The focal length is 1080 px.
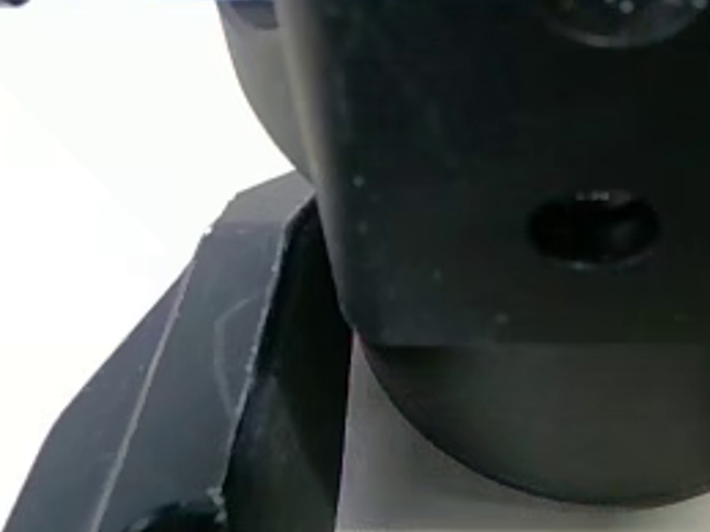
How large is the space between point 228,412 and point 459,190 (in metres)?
0.021

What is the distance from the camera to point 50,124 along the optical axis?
117 mm

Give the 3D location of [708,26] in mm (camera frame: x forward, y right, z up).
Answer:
(43, 15, 10)

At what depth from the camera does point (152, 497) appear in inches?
2.38

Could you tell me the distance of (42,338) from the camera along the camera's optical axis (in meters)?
0.103

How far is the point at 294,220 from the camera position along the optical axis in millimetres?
75

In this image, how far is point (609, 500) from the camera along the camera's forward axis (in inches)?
3.45

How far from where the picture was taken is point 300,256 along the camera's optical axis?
0.239 ft

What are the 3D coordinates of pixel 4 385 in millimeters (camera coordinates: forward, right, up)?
(101, -30, -10)

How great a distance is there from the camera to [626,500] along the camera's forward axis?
87 mm

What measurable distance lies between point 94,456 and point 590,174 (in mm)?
33

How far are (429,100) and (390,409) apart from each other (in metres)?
0.054

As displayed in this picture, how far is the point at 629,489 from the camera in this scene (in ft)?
0.281

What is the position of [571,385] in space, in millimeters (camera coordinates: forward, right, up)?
(72, 14, -8)

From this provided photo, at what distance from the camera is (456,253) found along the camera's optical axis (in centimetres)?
5.3

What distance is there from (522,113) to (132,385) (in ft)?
0.104
